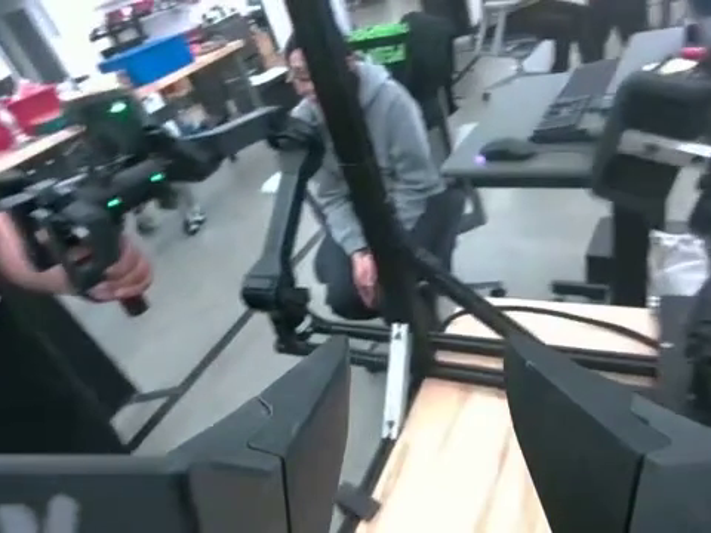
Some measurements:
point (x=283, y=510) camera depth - 0.06 m
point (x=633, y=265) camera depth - 0.96 m
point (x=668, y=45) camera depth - 1.05 m
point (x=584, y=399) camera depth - 0.07 m
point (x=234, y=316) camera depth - 2.46 m
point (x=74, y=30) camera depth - 3.81 m
